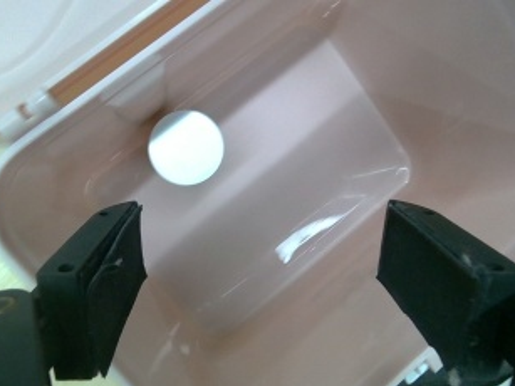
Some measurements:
**Quick check: the white-capped bottle at <185, 146> wider than 0.078 meters?
(1) No
(2) Yes**
(1)

**depth of the white-capped bottle at <185, 146>
(1) 0.195 meters
(2) 0.556 meters
(3) 0.392 meters
(4) 0.276 meters**
(1)

